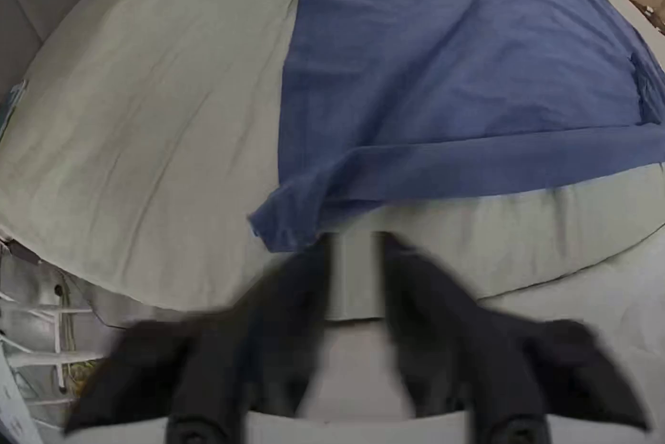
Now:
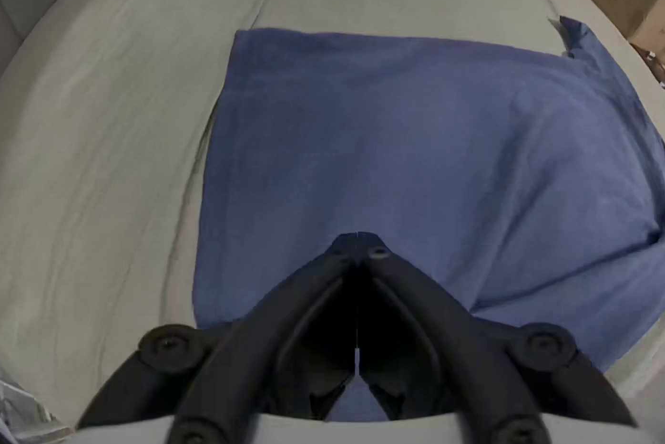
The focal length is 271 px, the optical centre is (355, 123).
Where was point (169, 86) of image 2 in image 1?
out of view
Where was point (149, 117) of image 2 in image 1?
out of view
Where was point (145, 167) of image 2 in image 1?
[242, 21]
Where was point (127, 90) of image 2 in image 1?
out of view
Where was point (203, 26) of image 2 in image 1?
out of view
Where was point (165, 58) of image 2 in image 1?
out of view
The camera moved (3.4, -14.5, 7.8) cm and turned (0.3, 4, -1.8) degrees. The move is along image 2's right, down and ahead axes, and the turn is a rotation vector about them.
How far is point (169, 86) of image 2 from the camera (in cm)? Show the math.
Match in image 1: out of view, so can't triangulate
Estimated depth ≈ 21.5 cm
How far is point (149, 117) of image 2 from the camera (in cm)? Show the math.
Match in image 1: out of view, so can't triangulate
Estimated depth ≈ 19.5 cm
